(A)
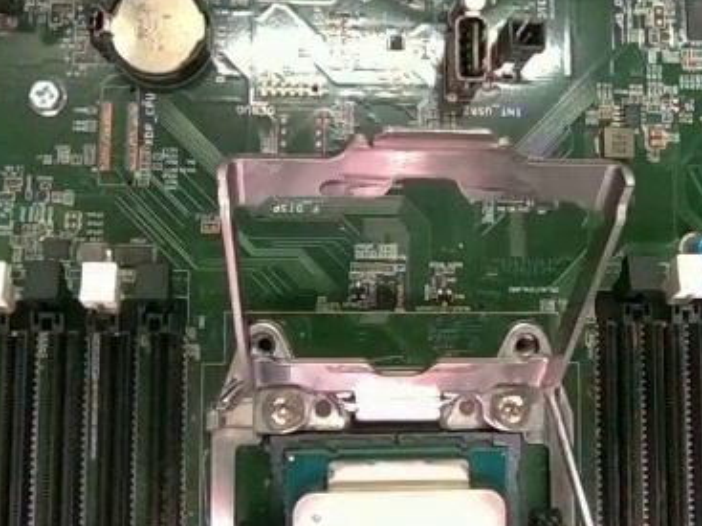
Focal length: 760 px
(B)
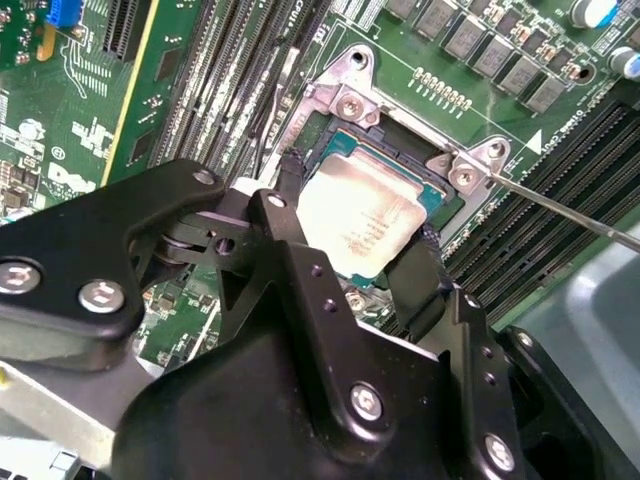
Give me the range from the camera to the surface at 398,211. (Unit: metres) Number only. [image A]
0.163
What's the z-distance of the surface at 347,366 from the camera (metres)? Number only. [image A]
0.155
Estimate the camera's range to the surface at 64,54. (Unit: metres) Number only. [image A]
0.162
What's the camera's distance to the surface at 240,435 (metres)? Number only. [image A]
0.157
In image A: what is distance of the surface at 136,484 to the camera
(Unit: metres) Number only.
0.157
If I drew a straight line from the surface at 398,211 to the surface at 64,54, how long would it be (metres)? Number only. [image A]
0.079
